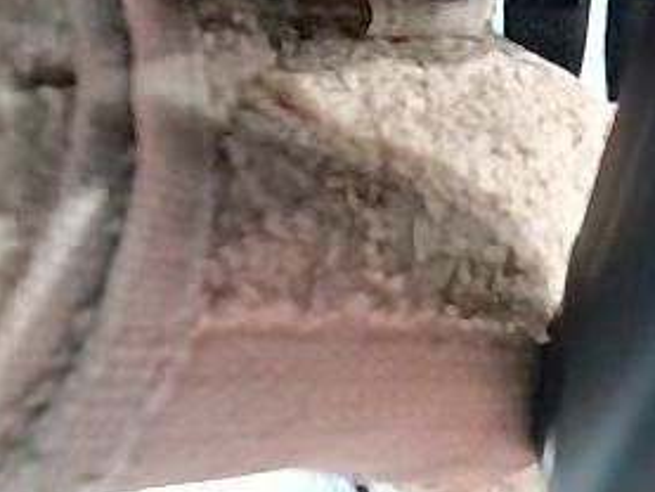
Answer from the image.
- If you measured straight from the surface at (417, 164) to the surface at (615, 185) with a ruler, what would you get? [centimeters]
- 2.1 cm
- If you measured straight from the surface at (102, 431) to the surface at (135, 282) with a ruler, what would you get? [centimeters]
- 1.6 cm
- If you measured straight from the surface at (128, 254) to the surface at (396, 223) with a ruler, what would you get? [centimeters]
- 2.4 cm
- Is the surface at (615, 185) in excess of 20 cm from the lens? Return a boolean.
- false
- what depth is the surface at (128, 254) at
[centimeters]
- 7.2 cm
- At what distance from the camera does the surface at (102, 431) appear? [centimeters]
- 7.8 cm
